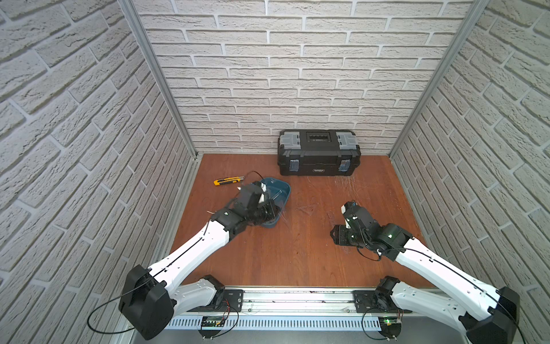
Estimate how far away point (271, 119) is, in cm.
108.9
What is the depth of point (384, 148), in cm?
123.8
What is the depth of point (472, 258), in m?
0.741
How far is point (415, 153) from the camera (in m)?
1.063
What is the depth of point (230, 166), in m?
1.170
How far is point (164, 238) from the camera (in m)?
0.955
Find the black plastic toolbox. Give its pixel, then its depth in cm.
(301, 152), 100.2 cm
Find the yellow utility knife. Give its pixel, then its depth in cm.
(233, 179), 109.3 cm
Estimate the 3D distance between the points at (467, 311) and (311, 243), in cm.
53.3
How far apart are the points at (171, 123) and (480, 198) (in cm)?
131.0
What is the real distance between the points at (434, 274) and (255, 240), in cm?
63.3
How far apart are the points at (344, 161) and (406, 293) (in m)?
0.586
